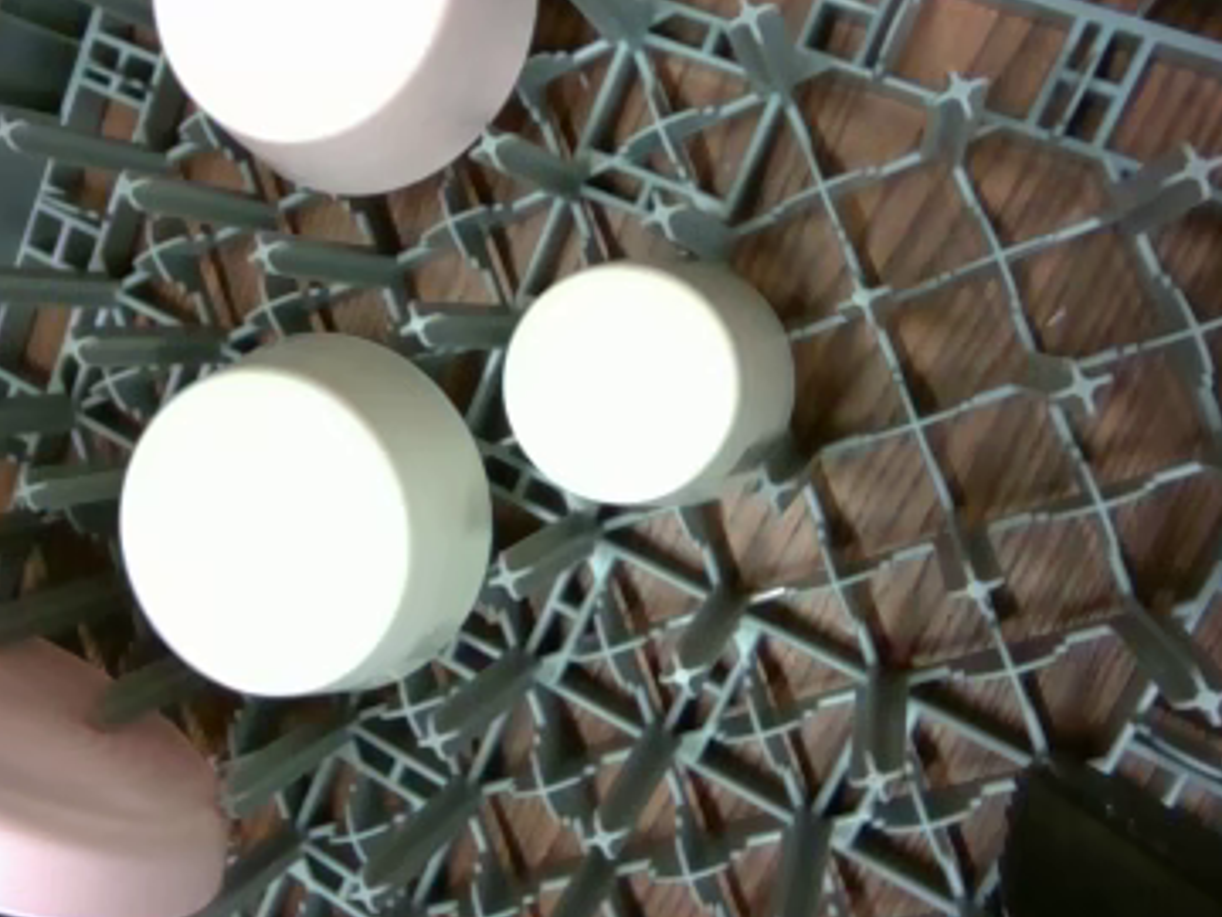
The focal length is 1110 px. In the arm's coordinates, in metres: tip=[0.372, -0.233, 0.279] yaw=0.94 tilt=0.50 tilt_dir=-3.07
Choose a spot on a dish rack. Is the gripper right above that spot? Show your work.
Dish rack: pixel (1084, 86)
Going straight down, the gripper lands at: (756, 483)
Offset right in the image ≈ 0.089 m
Offset up in the image ≈ 0.118 m
Image right, in the arm's axes = (cos(yaw), sin(yaw)) = (cos(0.94), sin(0.94)) = (0.590, 0.808)
Image up, in the arm's axes = (-sin(yaw), cos(yaw)) = (-0.808, 0.590)
Move = offset right * image right + offset up * image up = 0.089 * (0.590, 0.808) + 0.118 * (-0.808, 0.590) = (-0.043, 0.142) m
Goal = tip + move = (0.372, -0.233) + (-0.043, 0.142) = (0.329, -0.091) m
Length of the move = sqrt((-0.043)^2 + 0.142^2) = 0.148 m
Lined up (within 0.02 m)? 0.148 >= 0.02, so no
